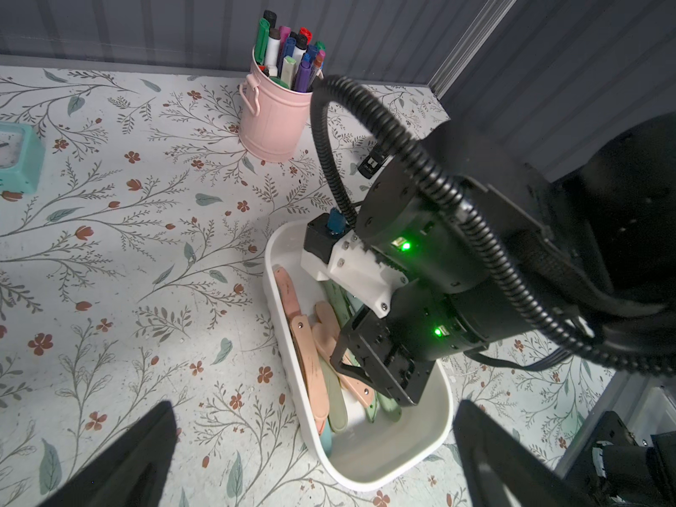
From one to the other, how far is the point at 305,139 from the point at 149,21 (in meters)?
0.267

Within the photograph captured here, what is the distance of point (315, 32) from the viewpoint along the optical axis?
523 mm

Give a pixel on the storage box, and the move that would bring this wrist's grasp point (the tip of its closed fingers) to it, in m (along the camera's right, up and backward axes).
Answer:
(391, 443), offset (0.061, -0.132, -0.202)

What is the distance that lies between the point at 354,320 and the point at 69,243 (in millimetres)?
290

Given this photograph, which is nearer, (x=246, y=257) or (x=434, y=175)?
(x=434, y=175)

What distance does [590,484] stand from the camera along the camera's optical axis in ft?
1.378

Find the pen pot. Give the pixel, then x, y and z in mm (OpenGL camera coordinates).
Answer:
(274,118), at (-84, 164, -364)

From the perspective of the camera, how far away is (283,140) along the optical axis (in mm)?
398

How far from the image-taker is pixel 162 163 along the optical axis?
1.129 feet

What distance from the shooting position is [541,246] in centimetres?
12.5

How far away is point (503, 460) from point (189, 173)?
1.296ft

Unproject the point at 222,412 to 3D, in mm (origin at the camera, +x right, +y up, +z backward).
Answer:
(-112, -143, -263)

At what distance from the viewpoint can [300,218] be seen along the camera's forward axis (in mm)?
404

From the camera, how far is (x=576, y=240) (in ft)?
0.454

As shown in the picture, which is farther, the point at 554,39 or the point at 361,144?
the point at 554,39

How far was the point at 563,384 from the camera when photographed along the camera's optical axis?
493 millimetres

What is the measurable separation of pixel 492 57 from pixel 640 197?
0.742 meters

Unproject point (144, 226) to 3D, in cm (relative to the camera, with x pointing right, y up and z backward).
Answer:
(-21.9, 2.8, -30.1)

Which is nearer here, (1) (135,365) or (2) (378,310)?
(2) (378,310)

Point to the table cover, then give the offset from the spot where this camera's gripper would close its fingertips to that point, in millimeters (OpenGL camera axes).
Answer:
(83, 264), offset (-245, 41, -165)
